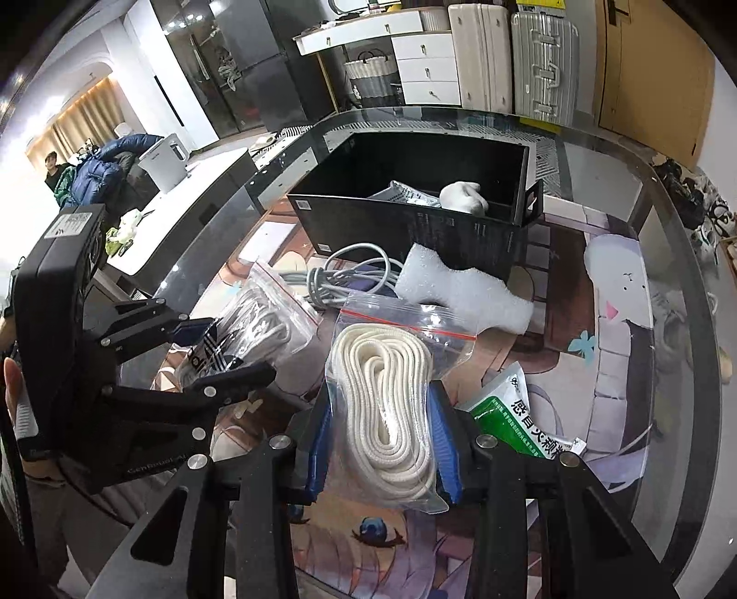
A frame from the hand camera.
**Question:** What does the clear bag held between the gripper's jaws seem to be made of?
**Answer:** Clear plastic

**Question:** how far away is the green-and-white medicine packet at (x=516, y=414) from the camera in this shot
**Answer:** 5.6 inches

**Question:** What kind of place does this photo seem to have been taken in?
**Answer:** A room in a home

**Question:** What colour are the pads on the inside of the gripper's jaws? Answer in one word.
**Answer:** Blue

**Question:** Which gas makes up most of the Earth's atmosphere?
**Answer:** Nitrogen

